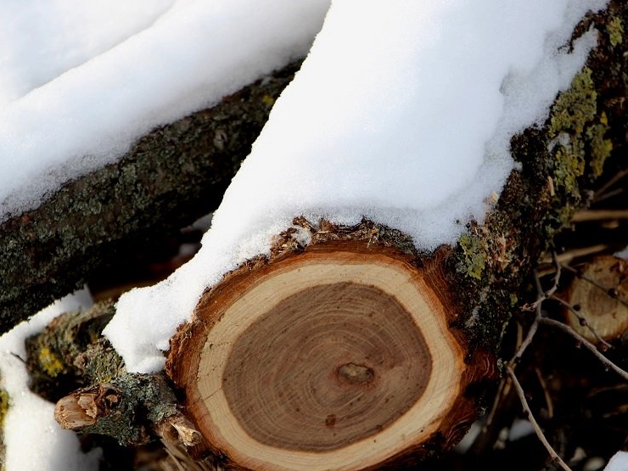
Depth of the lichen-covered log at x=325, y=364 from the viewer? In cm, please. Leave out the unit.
66.3

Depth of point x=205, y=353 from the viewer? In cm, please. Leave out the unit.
64.9

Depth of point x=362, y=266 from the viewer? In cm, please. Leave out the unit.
64.1

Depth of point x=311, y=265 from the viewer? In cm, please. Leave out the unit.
64.0

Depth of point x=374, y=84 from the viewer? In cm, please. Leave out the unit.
66.8

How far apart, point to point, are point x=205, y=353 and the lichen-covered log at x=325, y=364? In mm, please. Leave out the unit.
74

